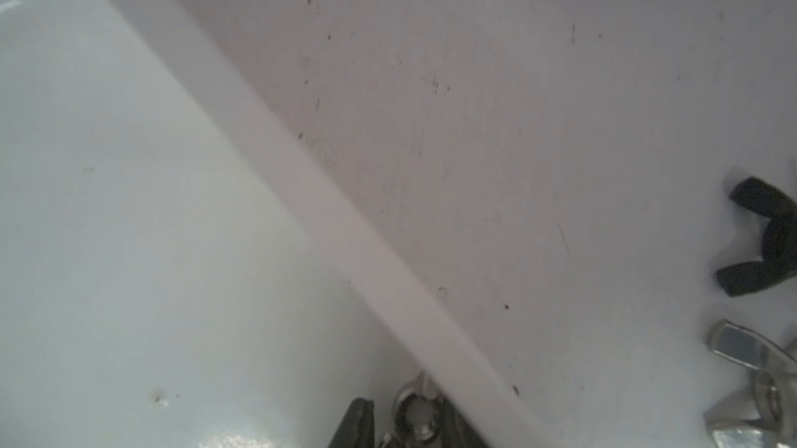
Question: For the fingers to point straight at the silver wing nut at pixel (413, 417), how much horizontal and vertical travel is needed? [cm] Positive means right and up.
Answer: 0.7, -0.6

